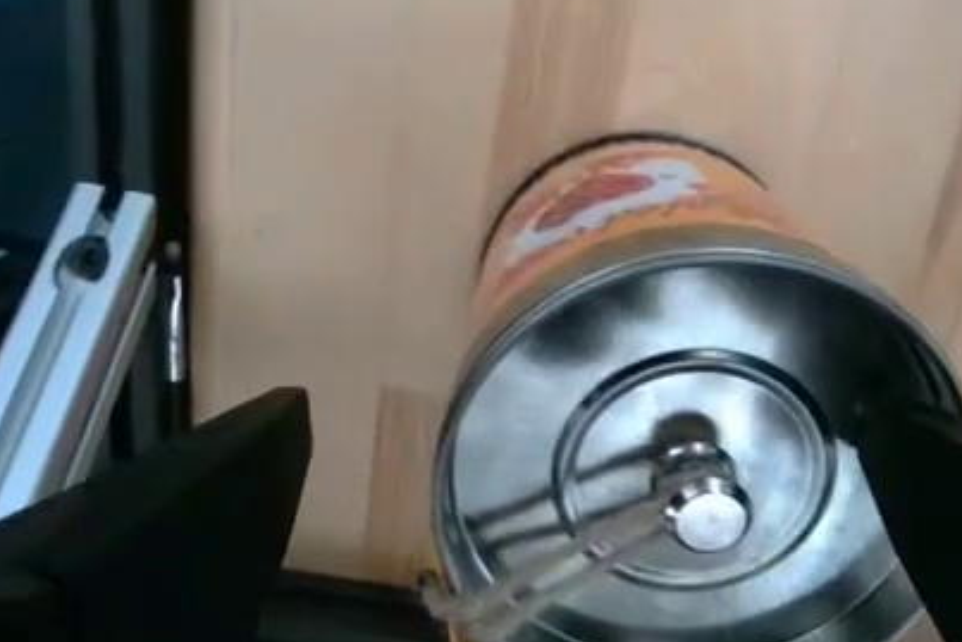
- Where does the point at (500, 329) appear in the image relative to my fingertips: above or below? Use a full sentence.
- The point at (500, 329) appears above the fingertips in the image.
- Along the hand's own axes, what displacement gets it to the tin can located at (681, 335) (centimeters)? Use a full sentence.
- Along the gripper's own axes, the tin can located at (681, 335) is offset from the fingertips by 1.2 centimeters to the right, 1.2 centimeters up and 0.2 centimeters forward.
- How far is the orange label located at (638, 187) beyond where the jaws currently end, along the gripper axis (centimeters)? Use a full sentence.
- Along where the gripper points, the separation between its tips and the orange label located at (638, 187) is 3.6 centimeters.
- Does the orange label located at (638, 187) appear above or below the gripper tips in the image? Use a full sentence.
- The orange label located at (638, 187) appears above the gripper tips in the image.
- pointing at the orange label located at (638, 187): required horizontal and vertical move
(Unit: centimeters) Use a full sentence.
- Lining the jaws up with the orange label located at (638, 187) requires a translation of 1.0 centimeters to the right and 2.5 centimeters up.
